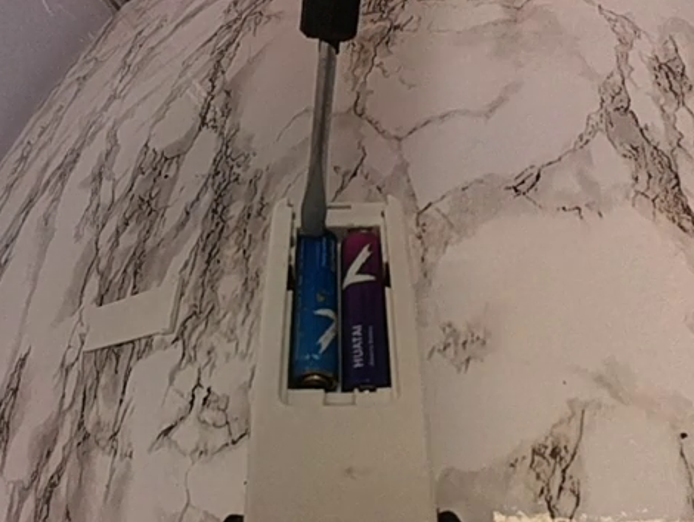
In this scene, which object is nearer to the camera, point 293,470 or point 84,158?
point 293,470

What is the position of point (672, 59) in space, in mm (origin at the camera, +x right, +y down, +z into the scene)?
(129, -80, 158)

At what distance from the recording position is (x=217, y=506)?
141 millimetres

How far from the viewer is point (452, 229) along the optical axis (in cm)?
16.1

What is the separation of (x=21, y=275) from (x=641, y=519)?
361mm

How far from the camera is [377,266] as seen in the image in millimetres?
119

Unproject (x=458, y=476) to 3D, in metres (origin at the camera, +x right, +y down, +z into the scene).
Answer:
(0.029, 0.055, 0.118)

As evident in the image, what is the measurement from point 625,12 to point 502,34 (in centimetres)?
6.0

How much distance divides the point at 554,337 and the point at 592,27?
14.7 centimetres

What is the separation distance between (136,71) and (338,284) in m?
0.391

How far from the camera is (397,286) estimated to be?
114mm

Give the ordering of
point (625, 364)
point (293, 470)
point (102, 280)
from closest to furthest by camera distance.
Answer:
point (293, 470)
point (625, 364)
point (102, 280)

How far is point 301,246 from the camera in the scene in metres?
0.124

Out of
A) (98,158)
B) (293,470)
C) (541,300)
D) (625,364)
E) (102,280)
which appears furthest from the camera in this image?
(98,158)

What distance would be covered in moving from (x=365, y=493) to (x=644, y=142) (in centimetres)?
14.2

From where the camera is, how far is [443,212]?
16.7cm

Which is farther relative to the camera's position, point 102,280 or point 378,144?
point 102,280

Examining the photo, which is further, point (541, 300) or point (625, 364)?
point (541, 300)

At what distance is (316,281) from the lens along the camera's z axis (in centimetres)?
11.6

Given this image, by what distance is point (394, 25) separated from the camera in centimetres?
25.1

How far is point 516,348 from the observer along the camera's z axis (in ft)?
0.427

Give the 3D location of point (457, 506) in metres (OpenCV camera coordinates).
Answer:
(0.028, 0.061, 0.113)

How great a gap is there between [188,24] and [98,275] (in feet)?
0.941
